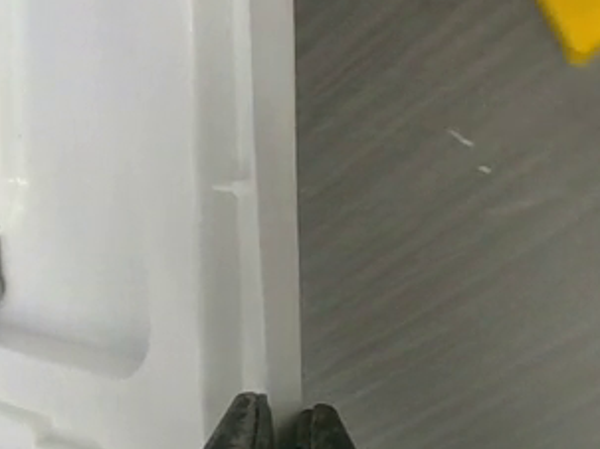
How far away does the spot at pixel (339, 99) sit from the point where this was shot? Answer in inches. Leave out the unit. 16.0
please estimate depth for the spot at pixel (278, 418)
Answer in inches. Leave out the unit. 5.3
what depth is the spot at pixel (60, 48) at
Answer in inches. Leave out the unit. 7.5
